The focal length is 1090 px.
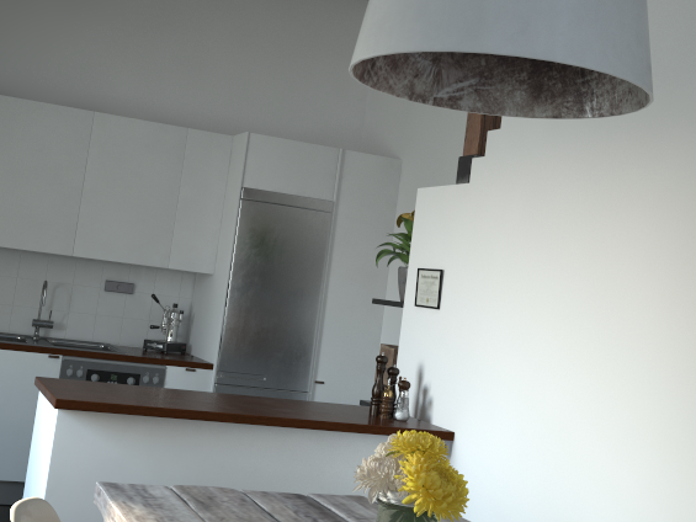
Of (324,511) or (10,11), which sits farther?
(10,11)

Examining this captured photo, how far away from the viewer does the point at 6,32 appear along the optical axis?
694cm

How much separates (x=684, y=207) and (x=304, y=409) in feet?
6.64

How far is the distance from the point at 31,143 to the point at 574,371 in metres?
3.93

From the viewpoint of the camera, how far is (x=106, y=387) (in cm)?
471

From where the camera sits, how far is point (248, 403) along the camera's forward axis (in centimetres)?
481

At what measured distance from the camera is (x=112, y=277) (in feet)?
23.7

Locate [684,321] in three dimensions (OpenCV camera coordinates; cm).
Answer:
(105, 19, 345)

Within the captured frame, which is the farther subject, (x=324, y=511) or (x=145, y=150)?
(x=145, y=150)

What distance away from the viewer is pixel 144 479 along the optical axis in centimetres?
429

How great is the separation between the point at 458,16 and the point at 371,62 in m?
0.48

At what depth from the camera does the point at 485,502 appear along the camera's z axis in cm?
443

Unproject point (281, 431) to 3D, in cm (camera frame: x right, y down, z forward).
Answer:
(-27, 69, 450)

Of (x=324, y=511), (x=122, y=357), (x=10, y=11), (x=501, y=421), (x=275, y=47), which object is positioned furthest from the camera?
(x=275, y=47)

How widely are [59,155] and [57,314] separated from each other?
1.10 metres

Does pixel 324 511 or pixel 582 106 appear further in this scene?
pixel 324 511

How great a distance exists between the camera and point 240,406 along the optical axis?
463 centimetres

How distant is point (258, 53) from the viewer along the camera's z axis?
24.8 feet

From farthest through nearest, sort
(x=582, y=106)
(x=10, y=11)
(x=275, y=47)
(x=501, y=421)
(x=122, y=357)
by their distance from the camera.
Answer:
(x=275, y=47) > (x=10, y=11) > (x=122, y=357) > (x=501, y=421) > (x=582, y=106)

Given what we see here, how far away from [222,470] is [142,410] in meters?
0.43

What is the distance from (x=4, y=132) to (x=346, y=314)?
2405 millimetres

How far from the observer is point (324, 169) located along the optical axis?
22.9 ft

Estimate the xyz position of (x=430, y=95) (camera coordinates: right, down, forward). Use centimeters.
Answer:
(21, -43, 282)
